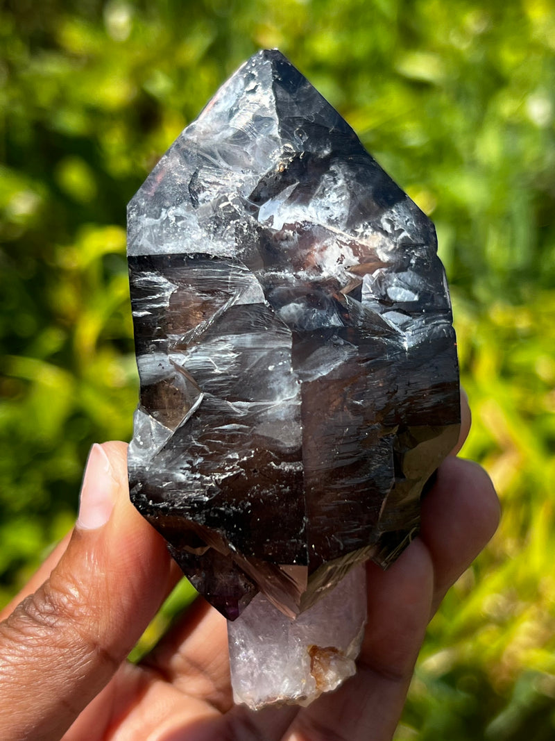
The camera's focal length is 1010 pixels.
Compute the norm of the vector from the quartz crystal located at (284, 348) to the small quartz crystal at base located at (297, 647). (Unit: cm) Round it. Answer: 6
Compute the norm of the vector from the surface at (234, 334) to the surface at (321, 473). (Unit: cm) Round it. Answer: 3
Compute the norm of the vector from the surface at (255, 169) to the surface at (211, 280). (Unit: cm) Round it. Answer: 2
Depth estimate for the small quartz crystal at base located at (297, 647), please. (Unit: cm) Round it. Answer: 18
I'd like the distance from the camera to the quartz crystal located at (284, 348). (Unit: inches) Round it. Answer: 6
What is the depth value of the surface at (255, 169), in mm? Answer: 170
